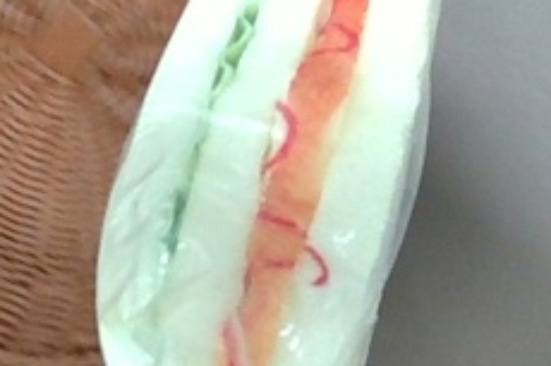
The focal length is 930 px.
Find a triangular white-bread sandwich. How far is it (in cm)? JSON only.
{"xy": [259, 209], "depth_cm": 15.8}
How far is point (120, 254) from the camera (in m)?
0.158
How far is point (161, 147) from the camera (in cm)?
16.8
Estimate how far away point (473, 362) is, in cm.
42.1
